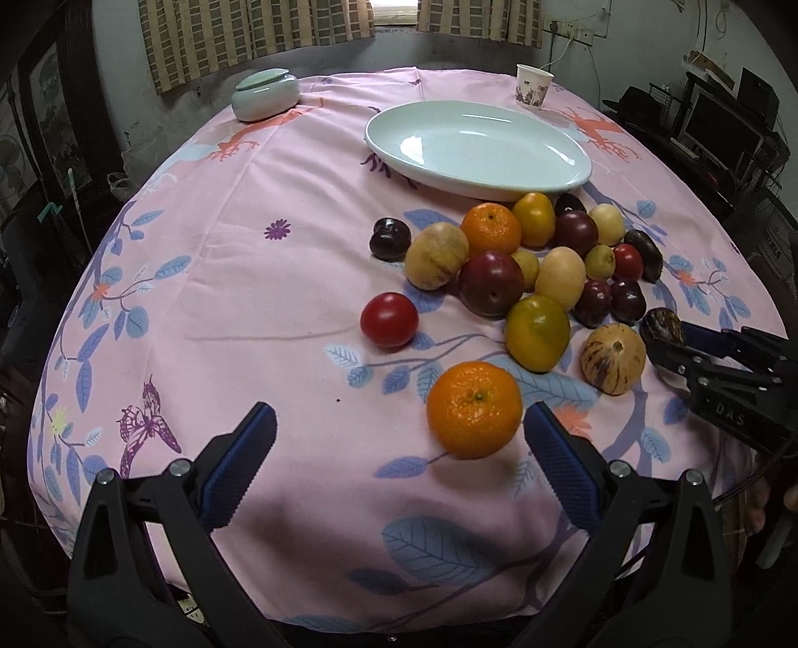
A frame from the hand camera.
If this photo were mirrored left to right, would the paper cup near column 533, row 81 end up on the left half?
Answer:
yes
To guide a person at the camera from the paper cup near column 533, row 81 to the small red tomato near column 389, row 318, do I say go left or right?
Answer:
left
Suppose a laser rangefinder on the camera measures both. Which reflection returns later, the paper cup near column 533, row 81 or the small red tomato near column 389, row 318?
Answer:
the paper cup
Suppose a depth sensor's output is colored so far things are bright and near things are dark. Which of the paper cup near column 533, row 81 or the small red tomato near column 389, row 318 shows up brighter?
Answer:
the paper cup
